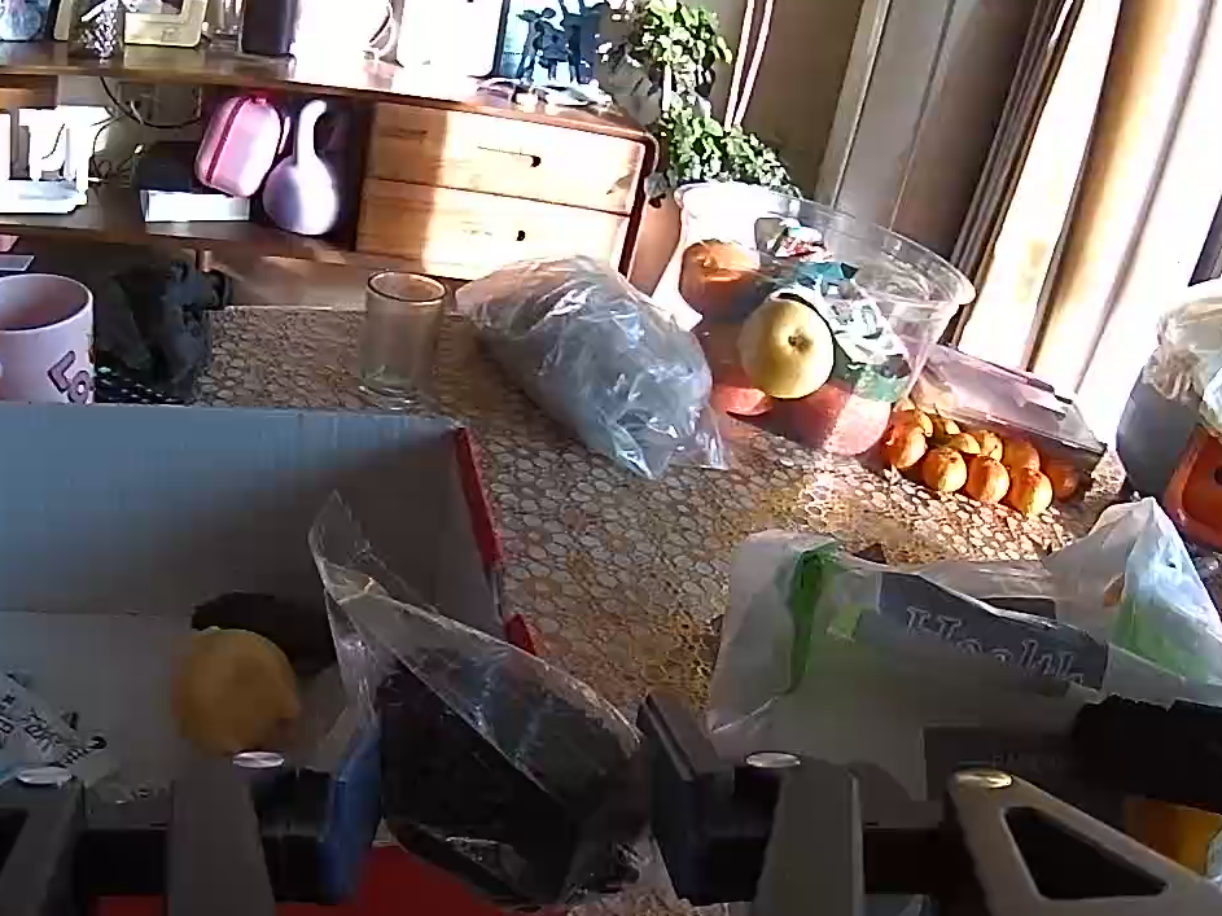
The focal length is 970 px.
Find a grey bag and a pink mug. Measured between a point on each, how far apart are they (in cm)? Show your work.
Grey bag: at (596, 372), depth: about 61.8 cm
Pink mug: at (33, 340), depth: about 46.2 cm
Gap across the image: about 30.5 cm
Depth gap = 61.8 - 46.2 = 15.6 cm
Straight-line distance = sqrt(gap across the image^2 + depth gap^2) = sqrt(30.5^2 + 15.6^2) = 34.3 cm
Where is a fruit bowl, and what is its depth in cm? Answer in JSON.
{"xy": [836, 346], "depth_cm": 66.4}
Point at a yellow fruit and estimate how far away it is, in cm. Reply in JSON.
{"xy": [236, 689], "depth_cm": 32.5}
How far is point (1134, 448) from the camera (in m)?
0.738
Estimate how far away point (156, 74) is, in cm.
162.7
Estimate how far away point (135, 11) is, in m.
1.736
